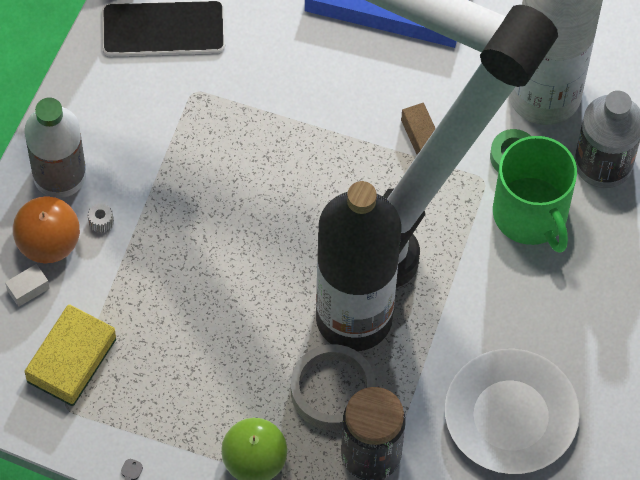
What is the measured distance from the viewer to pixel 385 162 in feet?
10.023

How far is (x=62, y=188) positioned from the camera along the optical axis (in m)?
3.008

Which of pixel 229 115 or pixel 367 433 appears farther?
pixel 229 115

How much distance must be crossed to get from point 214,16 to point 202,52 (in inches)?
1.96

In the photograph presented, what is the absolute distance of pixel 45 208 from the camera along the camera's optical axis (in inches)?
115.98

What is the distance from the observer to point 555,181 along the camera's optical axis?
9.931ft

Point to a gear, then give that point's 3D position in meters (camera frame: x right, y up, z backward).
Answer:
[102, 222], at (-0.250, 0.020, -2.993)

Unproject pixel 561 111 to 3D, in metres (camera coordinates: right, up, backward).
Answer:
(0.283, 0.151, -3.055)

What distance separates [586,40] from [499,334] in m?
0.347

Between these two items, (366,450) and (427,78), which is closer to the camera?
(366,450)

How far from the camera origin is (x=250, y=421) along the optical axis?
284.9 centimetres

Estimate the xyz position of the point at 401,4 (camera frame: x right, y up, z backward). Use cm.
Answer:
(7.9, 22.7, -251.5)

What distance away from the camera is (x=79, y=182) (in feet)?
9.910

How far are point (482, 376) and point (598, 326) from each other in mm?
151

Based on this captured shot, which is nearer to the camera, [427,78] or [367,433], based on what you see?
[367,433]

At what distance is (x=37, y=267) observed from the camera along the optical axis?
116.78 inches

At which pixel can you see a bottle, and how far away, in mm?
(608, 140), 2949 mm

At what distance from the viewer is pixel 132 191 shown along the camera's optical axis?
303.4 centimetres

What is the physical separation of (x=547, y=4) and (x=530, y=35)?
0.464 metres
